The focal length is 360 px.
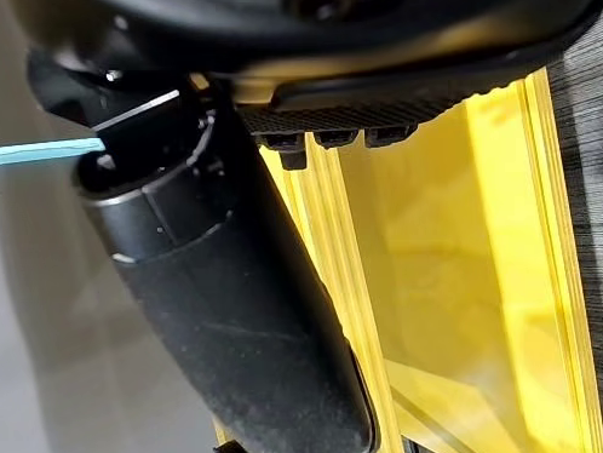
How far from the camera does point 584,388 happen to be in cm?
52.0

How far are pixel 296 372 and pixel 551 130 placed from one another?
1.803 feet

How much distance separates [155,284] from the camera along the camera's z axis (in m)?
0.06

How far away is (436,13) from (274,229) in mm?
41

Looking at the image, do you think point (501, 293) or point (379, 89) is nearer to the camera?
point (379, 89)

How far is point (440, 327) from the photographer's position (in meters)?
0.67

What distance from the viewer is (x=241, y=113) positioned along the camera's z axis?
0.07 m

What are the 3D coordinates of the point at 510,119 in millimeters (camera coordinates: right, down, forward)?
(274, -141, 490)

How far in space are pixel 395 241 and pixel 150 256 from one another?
66.8 centimetres

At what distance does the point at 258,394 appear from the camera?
75 mm

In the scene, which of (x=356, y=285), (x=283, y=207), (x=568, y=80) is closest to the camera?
(x=283, y=207)

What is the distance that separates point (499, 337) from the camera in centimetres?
58.5

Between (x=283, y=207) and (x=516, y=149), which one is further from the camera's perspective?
(x=516, y=149)

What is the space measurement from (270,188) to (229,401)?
45mm

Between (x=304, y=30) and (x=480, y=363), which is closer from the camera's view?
(x=304, y=30)

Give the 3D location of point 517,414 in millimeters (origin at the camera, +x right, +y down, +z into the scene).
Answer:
(346, 302, 596)

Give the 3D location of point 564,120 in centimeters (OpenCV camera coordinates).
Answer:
(41.8, -16.9, 59.4)

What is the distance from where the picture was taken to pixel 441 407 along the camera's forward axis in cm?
71.5

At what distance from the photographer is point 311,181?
0.936 feet

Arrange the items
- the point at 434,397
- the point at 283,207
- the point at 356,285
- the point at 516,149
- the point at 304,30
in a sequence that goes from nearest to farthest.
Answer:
the point at 304,30
the point at 283,207
the point at 356,285
the point at 516,149
the point at 434,397

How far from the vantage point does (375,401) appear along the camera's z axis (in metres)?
0.32

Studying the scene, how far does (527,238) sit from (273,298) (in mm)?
546

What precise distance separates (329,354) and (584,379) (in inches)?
24.33
